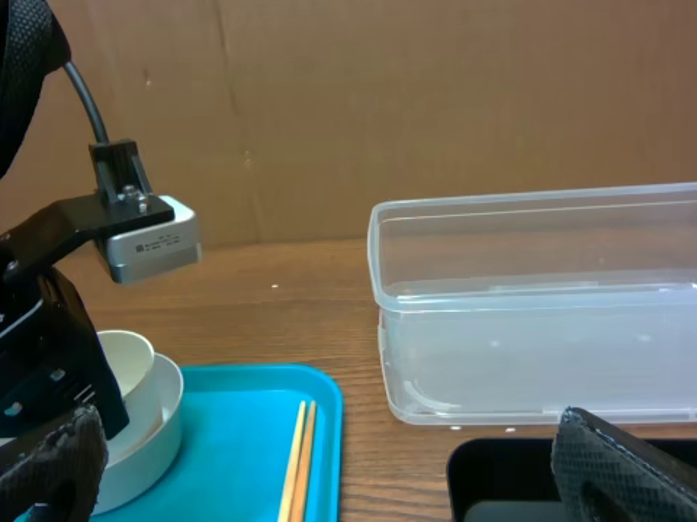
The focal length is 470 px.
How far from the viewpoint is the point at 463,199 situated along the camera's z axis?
1.436 ft

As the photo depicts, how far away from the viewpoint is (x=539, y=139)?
0.574 metres

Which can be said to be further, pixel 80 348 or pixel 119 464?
pixel 119 464

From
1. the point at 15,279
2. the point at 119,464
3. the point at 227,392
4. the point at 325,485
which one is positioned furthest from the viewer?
the point at 227,392

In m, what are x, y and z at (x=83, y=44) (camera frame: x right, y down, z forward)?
(-0.311, -0.255, 0.533)

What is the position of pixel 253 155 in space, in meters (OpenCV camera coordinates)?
(-0.121, -0.134, 0.594)

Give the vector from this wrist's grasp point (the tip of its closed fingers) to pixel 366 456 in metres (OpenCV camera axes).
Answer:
(0.017, 0.097, 0.222)

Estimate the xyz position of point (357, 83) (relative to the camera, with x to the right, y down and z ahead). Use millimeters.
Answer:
(11, -208, 549)

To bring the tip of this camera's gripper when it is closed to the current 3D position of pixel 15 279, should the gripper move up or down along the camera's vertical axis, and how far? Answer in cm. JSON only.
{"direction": "up", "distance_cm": 2.7}

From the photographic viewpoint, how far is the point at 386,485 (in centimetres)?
29.7

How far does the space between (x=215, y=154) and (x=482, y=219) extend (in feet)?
1.136

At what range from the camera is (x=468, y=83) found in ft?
1.790

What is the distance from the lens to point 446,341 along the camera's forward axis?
318 millimetres

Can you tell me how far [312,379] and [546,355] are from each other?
0.558 feet

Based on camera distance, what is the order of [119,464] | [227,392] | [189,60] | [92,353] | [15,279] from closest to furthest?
[15,279] < [92,353] < [119,464] < [227,392] < [189,60]

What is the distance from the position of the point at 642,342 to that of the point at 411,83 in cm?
36.7

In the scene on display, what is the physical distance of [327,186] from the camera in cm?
61.1

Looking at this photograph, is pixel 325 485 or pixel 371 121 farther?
pixel 371 121

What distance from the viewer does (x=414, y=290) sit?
48.6cm

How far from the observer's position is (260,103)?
56.2 centimetres

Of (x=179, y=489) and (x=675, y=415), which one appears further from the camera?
(x=675, y=415)

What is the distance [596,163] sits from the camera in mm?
586

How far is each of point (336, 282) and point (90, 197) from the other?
348mm

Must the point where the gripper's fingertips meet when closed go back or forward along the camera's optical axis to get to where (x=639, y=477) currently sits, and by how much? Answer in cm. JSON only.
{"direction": "back", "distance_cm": 2.3}

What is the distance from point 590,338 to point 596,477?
0.257m

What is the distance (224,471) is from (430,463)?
13.6 cm

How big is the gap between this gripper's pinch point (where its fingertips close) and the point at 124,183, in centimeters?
16.9
